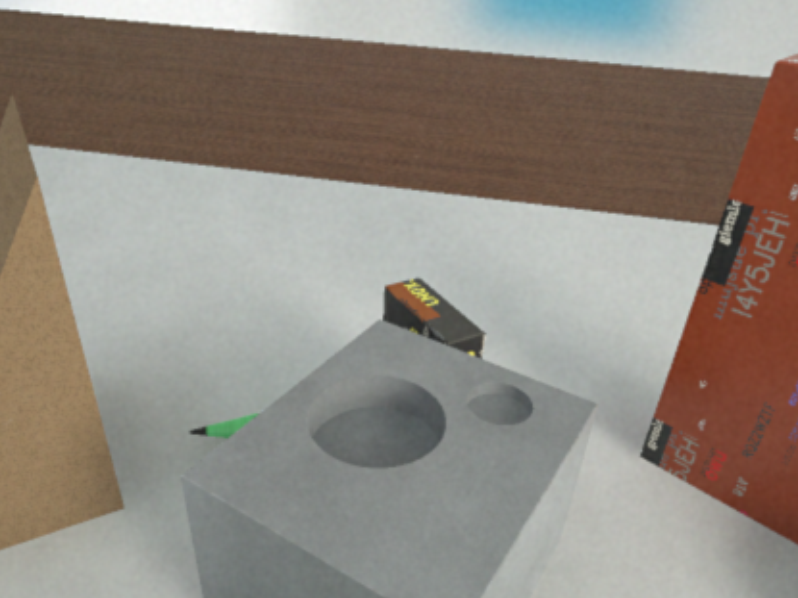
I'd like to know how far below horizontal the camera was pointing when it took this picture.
31 deg
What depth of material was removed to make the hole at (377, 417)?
16 millimetres
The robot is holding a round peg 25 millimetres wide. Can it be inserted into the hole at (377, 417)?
yep
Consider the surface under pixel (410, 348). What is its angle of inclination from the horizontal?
0 deg
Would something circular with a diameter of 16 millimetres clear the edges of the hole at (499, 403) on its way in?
yep
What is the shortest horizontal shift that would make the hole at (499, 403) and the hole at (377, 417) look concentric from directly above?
47 millimetres
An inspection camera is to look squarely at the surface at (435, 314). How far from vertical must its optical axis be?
1 deg
